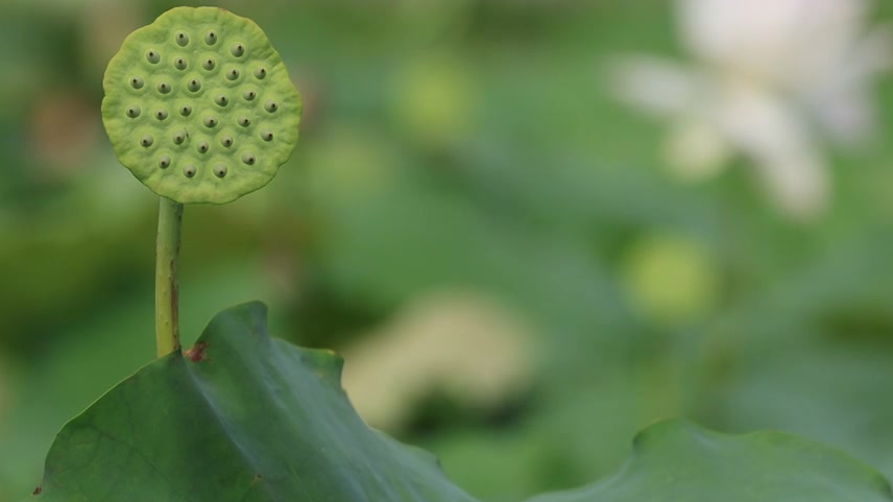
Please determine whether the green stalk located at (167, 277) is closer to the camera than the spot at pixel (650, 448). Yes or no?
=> yes
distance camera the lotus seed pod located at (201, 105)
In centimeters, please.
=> 102 centimetres
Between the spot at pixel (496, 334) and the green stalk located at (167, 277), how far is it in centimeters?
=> 114 centimetres
